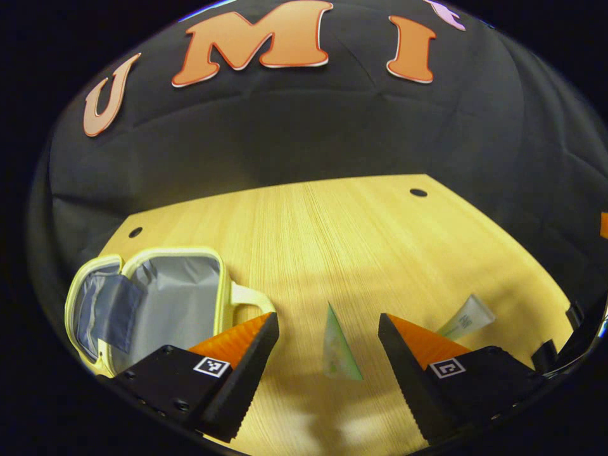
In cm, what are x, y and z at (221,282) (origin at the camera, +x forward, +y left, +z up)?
(23.8, 10.8, -7.8)

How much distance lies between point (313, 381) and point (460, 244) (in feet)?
1.374

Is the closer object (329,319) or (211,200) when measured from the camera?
(329,319)

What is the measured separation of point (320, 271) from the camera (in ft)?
1.115

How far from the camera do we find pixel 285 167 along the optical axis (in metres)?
0.570

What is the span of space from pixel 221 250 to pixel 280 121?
1.263 ft

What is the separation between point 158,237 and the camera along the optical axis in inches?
18.24

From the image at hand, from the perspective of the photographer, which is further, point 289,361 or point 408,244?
point 408,244

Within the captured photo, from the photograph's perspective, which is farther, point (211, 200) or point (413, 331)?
point (211, 200)

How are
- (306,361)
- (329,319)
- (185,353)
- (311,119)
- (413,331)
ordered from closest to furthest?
(185,353) < (413,331) < (306,361) < (329,319) < (311,119)

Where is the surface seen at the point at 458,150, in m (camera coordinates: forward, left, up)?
(0.566, -0.588, 0.355)

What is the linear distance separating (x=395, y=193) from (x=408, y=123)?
27.0cm

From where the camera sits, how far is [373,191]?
57.5 cm

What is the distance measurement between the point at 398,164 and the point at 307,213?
39.0 cm

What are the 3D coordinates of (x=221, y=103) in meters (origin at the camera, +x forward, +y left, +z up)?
(0.382, 0.217, 0.346)

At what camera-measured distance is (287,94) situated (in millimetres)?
403

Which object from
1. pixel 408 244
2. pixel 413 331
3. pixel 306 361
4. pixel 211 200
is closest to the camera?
pixel 413 331

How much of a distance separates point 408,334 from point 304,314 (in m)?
0.196

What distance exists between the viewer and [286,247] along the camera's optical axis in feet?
1.313

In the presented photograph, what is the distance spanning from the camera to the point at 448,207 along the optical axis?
48.1 centimetres

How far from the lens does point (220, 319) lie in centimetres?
19.6

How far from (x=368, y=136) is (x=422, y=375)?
0.620m

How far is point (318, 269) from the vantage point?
344 mm
